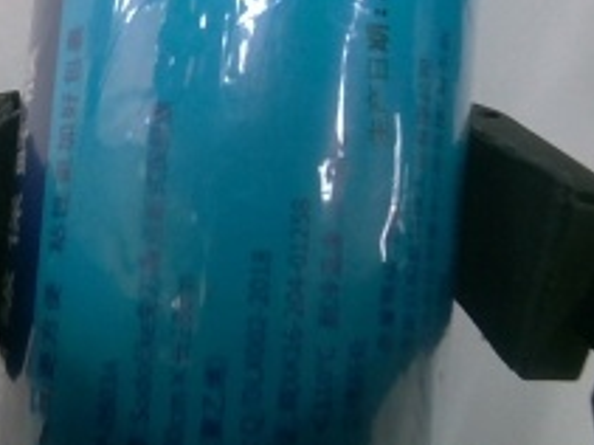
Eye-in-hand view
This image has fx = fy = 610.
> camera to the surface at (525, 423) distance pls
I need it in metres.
I'd say 0.134 m.
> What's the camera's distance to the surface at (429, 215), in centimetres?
7.1 cm, roughly.
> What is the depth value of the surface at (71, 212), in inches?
Maybe 2.3 in.
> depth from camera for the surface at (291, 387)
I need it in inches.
The depth is 2.4 in.
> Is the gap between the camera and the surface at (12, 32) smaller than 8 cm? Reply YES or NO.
NO
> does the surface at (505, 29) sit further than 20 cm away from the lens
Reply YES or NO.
NO
